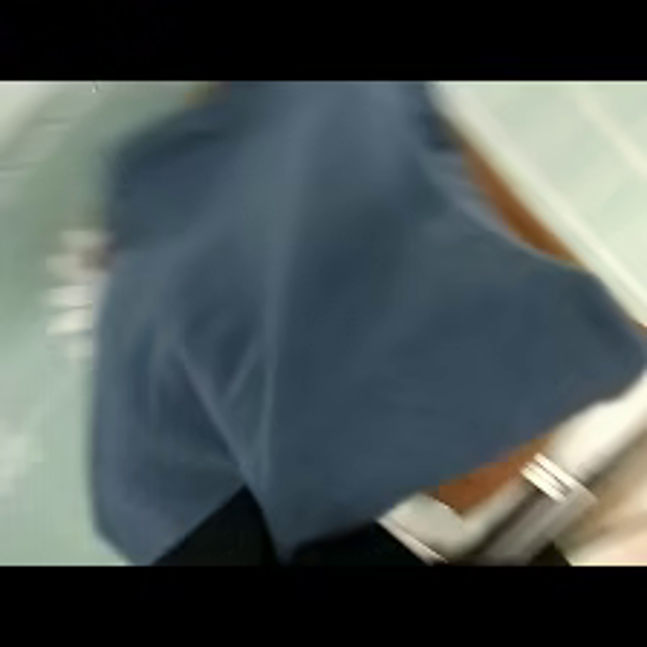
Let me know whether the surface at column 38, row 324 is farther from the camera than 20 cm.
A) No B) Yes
B)
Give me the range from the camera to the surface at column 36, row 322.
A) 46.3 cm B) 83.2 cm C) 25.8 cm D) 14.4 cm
A)
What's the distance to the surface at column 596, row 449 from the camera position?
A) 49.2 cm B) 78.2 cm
A)
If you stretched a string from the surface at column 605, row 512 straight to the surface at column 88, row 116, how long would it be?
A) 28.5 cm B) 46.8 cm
B)
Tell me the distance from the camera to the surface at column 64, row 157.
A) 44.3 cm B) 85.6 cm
A)
